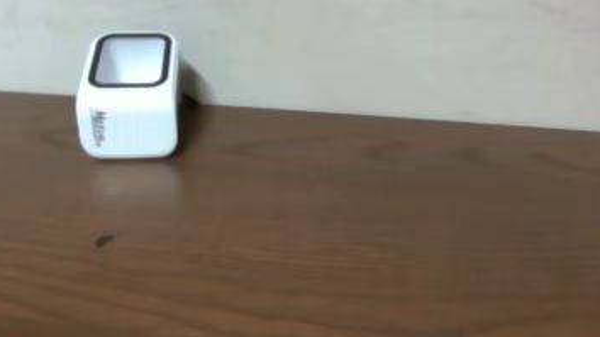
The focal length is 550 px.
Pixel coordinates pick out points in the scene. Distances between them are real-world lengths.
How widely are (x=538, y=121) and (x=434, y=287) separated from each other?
0.310m

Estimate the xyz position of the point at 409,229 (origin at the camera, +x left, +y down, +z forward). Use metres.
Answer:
(-0.083, 0.047, 0.418)

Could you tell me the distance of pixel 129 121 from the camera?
0.485 m

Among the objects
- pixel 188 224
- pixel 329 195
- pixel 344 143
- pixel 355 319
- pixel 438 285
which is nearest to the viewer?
pixel 355 319

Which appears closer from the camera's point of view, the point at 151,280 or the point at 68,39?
the point at 151,280

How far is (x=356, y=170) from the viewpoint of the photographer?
498 millimetres

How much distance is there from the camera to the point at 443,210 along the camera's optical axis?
1.447 feet

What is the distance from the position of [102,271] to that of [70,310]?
0.039 meters

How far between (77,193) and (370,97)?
313 millimetres

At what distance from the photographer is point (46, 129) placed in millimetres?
561

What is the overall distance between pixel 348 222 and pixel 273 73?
0.776 ft

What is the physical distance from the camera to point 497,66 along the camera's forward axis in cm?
56.5

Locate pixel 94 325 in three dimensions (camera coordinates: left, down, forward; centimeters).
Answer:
(12.3, 9.4, 32.3)

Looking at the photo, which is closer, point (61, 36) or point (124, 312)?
point (124, 312)

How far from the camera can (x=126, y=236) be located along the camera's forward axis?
1.321ft

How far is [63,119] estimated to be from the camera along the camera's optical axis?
1.910 ft

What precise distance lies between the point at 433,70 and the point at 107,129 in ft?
1.074

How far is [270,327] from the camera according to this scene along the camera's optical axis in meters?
0.325

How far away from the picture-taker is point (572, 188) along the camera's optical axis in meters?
0.476

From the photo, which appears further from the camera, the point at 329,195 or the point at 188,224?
the point at 329,195

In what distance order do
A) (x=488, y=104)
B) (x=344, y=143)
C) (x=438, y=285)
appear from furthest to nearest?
(x=488, y=104) → (x=344, y=143) → (x=438, y=285)

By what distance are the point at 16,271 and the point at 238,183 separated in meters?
0.183

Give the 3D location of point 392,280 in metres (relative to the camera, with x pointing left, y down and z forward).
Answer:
(-0.062, 0.075, 0.365)
